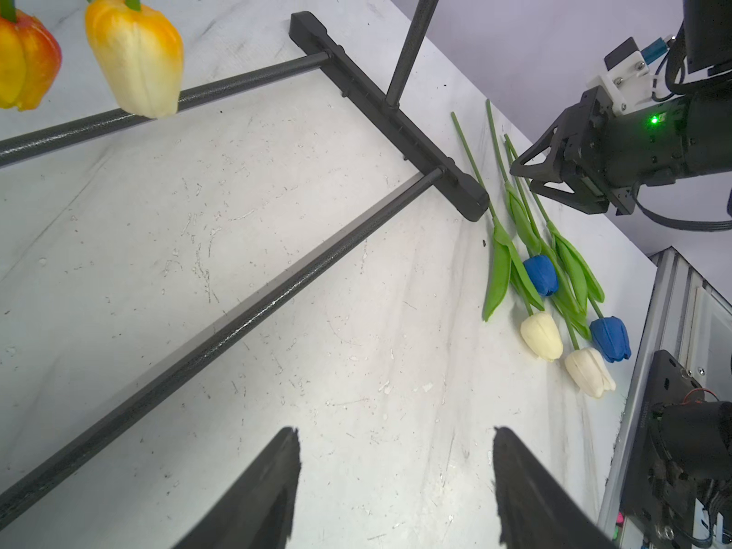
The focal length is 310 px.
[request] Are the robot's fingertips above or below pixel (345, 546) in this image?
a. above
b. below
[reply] a. above
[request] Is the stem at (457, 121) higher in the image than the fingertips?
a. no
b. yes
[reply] b. yes
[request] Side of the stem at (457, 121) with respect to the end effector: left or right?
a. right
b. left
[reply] a. right
